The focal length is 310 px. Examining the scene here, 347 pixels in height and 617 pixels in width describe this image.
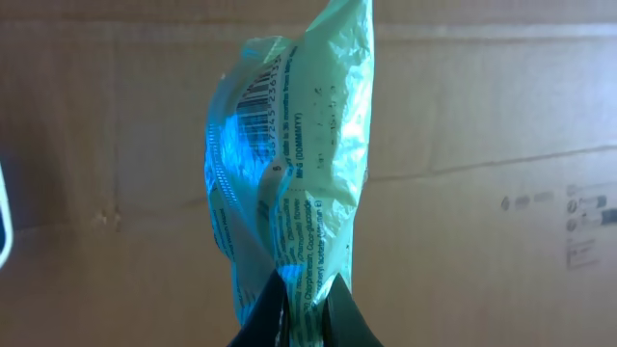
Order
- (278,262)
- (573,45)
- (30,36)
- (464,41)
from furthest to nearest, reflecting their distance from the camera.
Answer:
(573,45)
(464,41)
(30,36)
(278,262)

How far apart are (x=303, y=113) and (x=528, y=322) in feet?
1.53

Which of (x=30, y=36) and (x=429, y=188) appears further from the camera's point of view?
(x=429, y=188)

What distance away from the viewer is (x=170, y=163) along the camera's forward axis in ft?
0.82

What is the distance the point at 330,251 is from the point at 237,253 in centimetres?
3.7

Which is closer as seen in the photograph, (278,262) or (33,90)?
(278,262)

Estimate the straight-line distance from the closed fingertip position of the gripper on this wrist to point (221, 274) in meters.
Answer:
0.20

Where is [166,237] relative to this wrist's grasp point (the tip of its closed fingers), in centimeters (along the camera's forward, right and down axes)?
(16.2, -11.5, 1.9)

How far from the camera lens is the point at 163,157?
248 millimetres

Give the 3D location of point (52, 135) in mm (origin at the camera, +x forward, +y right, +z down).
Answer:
(226, -185, -27)

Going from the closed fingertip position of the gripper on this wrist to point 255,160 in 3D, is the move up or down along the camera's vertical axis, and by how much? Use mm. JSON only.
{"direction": "up", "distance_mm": 38}

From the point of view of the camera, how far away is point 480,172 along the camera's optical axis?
340mm

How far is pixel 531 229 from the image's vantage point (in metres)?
0.37

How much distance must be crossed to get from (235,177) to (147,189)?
18.5cm

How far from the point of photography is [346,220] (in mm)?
83

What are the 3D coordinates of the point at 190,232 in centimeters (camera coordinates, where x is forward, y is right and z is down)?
(26.1, -9.7, 5.1)

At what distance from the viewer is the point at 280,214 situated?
3.21 inches

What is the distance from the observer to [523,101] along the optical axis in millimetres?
344

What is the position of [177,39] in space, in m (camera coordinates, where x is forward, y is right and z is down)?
(0.240, -0.099, -0.103)

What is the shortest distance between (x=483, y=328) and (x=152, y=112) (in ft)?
1.40

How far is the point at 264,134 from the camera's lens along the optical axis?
8.5cm

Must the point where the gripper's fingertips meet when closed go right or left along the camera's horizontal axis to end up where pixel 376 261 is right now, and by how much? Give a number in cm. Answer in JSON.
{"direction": "right", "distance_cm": 7.2}

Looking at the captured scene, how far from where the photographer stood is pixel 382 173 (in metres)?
0.31

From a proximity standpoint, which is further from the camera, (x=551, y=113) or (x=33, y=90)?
(x=551, y=113)

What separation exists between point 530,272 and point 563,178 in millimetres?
121

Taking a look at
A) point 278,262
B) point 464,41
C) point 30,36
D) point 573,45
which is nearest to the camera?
point 278,262

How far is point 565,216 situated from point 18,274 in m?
0.56
